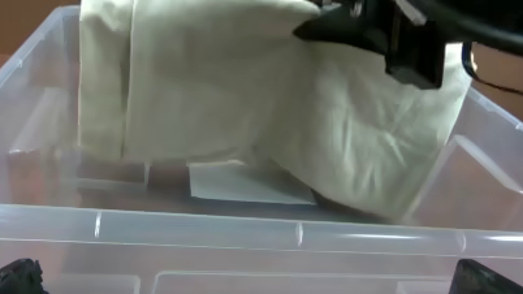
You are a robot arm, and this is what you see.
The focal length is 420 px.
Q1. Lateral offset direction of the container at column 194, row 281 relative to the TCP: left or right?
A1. left

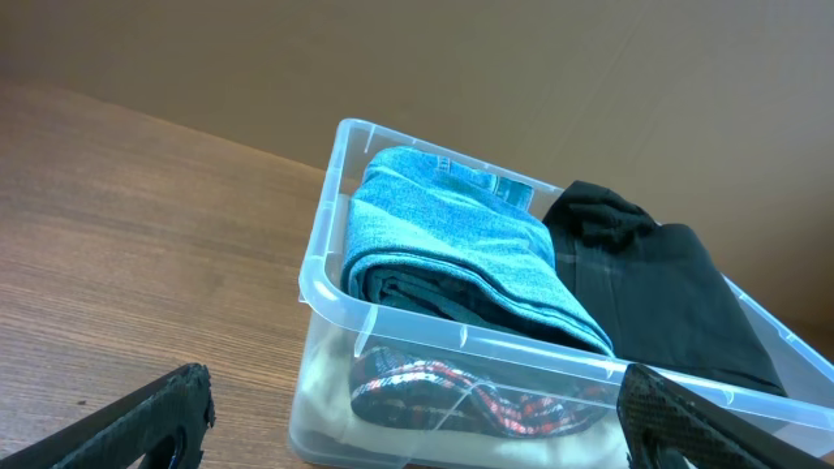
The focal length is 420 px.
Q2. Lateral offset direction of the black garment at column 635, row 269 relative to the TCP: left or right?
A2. right

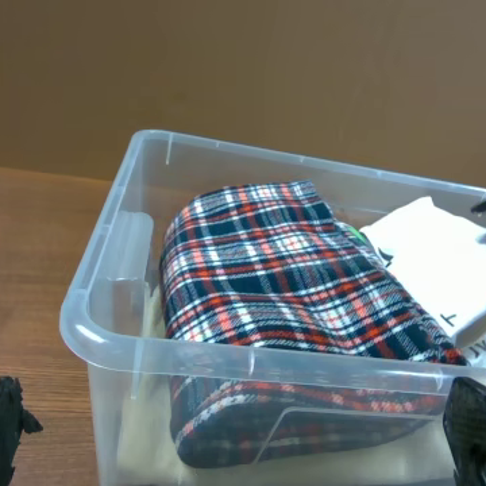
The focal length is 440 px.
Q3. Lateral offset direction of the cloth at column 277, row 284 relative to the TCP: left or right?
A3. right

